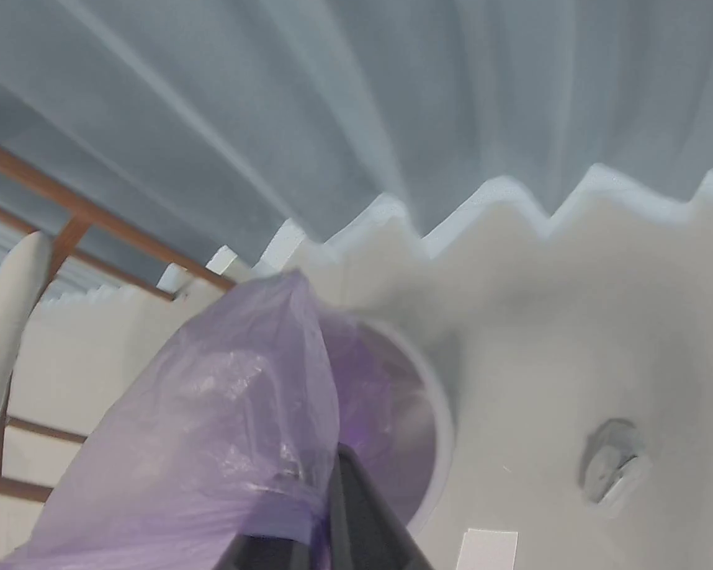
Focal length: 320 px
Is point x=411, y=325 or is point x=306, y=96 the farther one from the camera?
point x=411, y=325

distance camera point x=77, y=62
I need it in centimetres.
28.0 cm

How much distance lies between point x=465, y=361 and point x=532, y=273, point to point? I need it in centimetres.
16.9 cm

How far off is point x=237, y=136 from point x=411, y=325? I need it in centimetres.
37.9 cm

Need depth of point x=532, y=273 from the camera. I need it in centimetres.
46.5 cm

